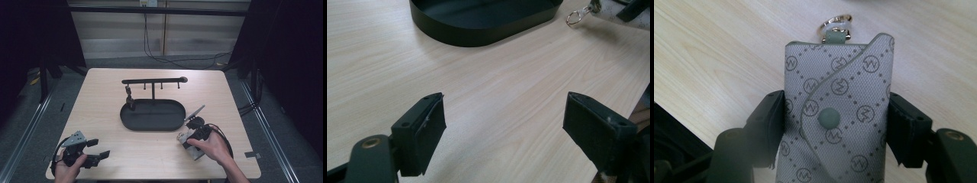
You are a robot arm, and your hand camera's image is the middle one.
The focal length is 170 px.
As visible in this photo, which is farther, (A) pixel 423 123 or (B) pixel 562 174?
(B) pixel 562 174

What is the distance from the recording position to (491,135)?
0.530 feet

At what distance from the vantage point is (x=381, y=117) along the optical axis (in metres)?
0.150

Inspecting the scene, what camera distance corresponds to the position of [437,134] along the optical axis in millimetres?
86

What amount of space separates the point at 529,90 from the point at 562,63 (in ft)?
0.276

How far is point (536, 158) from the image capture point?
15.8cm

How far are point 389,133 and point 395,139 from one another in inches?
3.77

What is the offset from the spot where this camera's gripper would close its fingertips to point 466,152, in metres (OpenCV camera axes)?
(-0.029, 0.047, 0.035)

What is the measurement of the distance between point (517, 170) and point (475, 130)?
0.052 metres

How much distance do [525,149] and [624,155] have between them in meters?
0.102

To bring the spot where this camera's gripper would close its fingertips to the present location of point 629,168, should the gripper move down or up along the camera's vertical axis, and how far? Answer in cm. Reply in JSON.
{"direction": "down", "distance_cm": 2.3}

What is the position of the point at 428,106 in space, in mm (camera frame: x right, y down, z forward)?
(-29, 7, 80)

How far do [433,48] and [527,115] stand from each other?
141 mm

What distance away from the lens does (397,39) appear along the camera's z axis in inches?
8.08

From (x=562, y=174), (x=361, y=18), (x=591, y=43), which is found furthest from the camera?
(x=591, y=43)

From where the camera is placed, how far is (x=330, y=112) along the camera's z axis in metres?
0.143

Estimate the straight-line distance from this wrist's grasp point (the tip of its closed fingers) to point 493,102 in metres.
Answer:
0.071

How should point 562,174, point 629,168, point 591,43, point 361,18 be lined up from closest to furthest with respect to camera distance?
point 629,168 → point 562,174 → point 361,18 → point 591,43

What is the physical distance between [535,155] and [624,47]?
1.010 ft

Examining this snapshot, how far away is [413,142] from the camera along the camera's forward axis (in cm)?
6.4

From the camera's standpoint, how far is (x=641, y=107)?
249 mm

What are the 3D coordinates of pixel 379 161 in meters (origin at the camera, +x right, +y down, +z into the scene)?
(-0.035, 0.023, 0.053)

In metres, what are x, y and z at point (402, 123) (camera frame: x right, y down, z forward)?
(-0.034, 0.013, 0.066)

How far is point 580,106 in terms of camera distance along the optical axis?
0.270 feet

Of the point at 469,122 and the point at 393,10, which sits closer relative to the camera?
the point at 469,122

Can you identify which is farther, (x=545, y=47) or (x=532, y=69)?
(x=545, y=47)

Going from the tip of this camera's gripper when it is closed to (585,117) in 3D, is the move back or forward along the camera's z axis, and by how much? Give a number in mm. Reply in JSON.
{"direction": "back", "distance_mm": 34}
